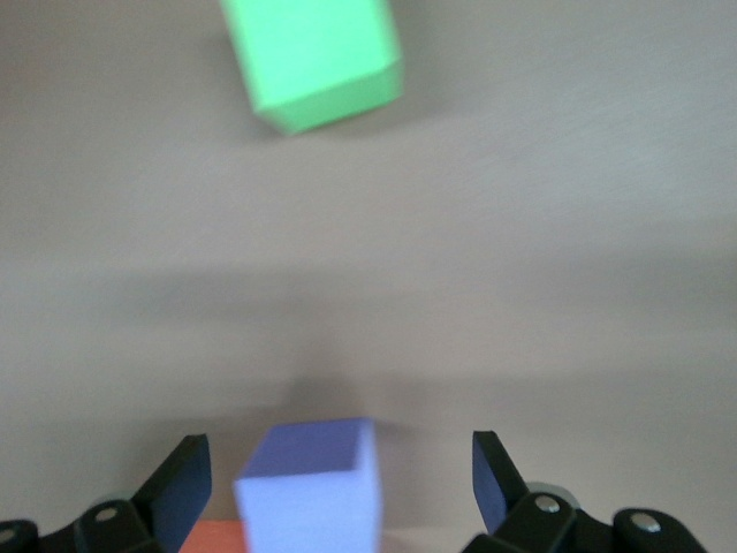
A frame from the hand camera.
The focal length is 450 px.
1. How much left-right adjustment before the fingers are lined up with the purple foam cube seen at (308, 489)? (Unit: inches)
Roughly 0.7 in left for the purple foam cube seen at (308, 489).
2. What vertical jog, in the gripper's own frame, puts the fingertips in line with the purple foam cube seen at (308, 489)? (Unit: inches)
The up/down move of the end effector in its own frame that lines it up with the purple foam cube seen at (308, 489) is 1.7 in down.
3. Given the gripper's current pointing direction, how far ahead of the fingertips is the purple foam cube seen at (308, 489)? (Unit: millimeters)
I'd say 38 mm.
